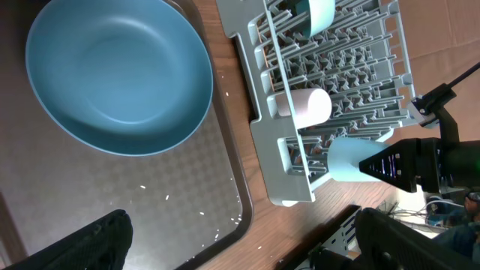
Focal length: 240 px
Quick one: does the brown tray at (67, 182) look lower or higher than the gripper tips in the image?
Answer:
Higher.
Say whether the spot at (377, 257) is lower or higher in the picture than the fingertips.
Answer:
Lower.
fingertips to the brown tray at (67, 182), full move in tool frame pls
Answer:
Left: 0.202 meters / down: 0.101 meters / forward: 0.157 meters.
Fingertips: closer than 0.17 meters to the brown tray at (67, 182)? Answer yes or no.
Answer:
No.
